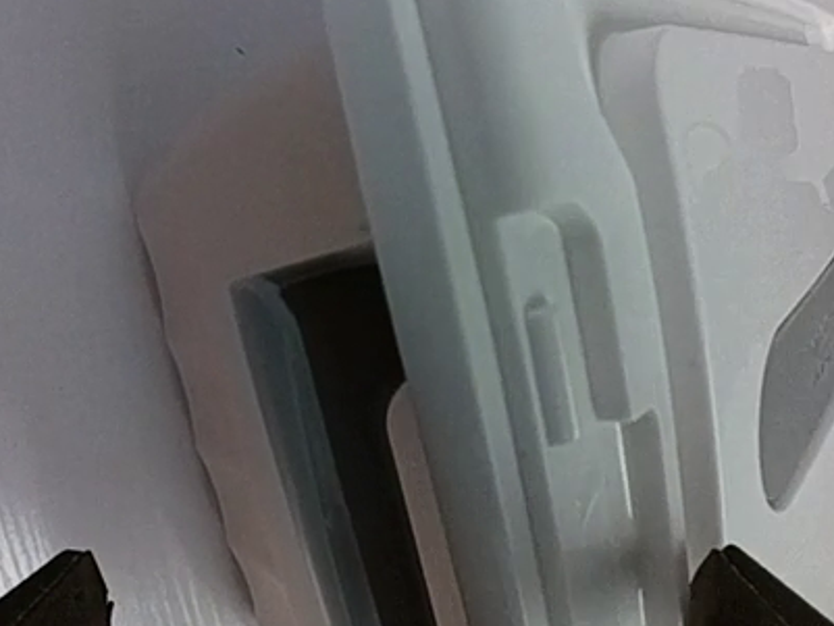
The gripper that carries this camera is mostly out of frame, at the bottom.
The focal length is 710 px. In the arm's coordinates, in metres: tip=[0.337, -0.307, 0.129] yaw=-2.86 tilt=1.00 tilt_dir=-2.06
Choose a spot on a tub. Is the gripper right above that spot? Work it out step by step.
Tub: pixel (473, 217)
Going straight down, the gripper lands at: (398, 600)
Offset right in the picture ≈ -0.021 m (measured parallel to the ground, though from here the point appears right of the landing spot)
Offset up in the picture ≈ 0.049 m
Picture right, in the arm's axes = (cos(yaw), sin(yaw)) = (cos(-2.86), sin(-2.86)) = (-0.961, -0.278)
Picture up, in the arm's axes = (-sin(yaw), cos(yaw)) = (0.278, -0.961)
Move = offset right · picture right + offset up · picture up = -0.021 · (-0.961, -0.278) + 0.049 · (0.278, -0.961) = (0.034, -0.041) m
Target = tip + move = (0.337, -0.307) + (0.034, -0.041) = (0.371, -0.348) m
Length of the move = √(0.034² + (-0.041)²) = 0.053 m
Lined up (within 0.02 m)? 0.053 ≥ 0.02, so no
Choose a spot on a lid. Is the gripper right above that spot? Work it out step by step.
Lid: pixel (629, 269)
Going straight down, the gripper lands at: (398, 600)
Offset right in the picture ≈ -0.001 m
Offset up in the picture ≈ 0.045 m
Picture right, in the arm's axes = (cos(yaw), sin(yaw)) = (cos(-2.86), sin(-2.86)) = (-0.961, -0.278)
Picture up, in the arm's axes = (-sin(yaw), cos(yaw)) = (0.278, -0.961)
Move = offset right · picture right + offset up · picture up = -0.001 · (-0.961, -0.278) + 0.045 · (0.278, -0.961) = (0.013, -0.043) m
Target = tip + move = (0.337, -0.307) + (0.013, -0.043) = (0.350, -0.350) m
Length of the move = √(0.013² + (-0.043)²) = 0.045 m
Lined up (within 0.02 m)? 0.045 ≥ 0.02, so no
